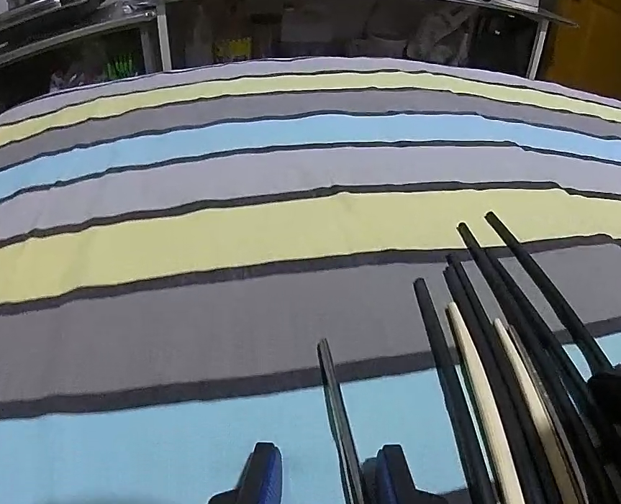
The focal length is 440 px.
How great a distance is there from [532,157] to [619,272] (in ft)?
0.371

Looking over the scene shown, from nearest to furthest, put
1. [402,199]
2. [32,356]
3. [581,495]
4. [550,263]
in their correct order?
[581,495] → [32,356] → [550,263] → [402,199]

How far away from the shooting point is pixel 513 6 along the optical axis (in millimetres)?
969

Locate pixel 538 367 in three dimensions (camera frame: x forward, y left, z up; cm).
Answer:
(14.4, -8.4, -3.9)

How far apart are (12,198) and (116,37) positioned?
884mm

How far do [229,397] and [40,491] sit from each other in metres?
0.072

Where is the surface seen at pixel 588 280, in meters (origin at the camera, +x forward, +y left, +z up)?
(0.179, -0.131, -0.007)

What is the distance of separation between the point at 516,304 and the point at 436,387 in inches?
2.21

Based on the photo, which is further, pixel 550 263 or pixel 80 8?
pixel 80 8

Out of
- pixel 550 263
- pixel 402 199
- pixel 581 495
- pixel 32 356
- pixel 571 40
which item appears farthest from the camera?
pixel 571 40

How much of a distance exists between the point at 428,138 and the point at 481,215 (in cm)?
8.5

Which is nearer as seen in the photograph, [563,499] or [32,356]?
[563,499]

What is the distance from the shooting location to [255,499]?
8.5 cm

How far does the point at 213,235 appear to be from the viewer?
19.5 centimetres

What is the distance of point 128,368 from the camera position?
5.56 inches

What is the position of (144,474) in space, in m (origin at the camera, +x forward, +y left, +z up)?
(0.113, 0.051, -0.064)

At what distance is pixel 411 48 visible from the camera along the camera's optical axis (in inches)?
52.67

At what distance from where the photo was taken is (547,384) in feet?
0.454

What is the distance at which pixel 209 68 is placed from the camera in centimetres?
39.7

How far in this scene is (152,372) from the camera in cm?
14.1

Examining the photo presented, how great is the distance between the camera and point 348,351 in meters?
0.149

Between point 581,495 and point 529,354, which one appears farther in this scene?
point 529,354

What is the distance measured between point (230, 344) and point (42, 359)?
75 millimetres
